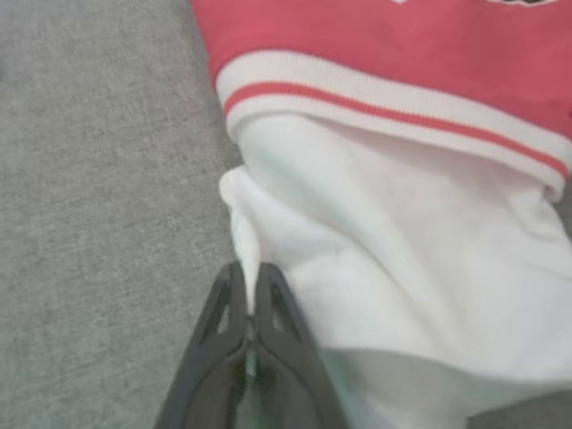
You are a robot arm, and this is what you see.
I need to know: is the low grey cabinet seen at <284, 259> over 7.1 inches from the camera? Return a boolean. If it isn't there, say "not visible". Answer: not visible
